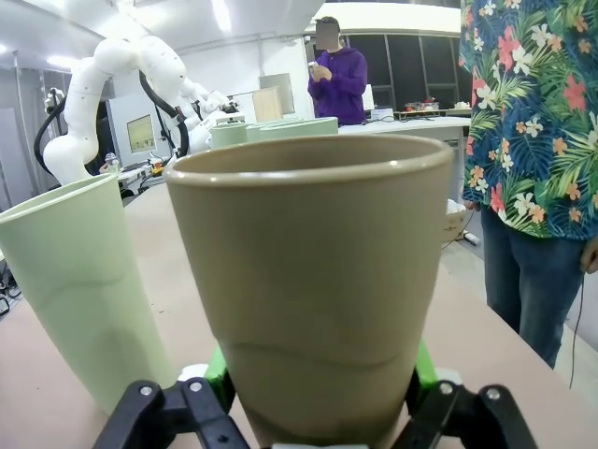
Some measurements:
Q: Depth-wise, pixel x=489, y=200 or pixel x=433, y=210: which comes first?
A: pixel x=433, y=210
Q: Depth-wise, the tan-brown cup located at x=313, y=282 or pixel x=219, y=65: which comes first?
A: the tan-brown cup located at x=313, y=282
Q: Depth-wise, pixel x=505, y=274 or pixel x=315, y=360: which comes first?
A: pixel x=315, y=360
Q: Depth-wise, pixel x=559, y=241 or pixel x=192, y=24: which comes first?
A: pixel x=559, y=241
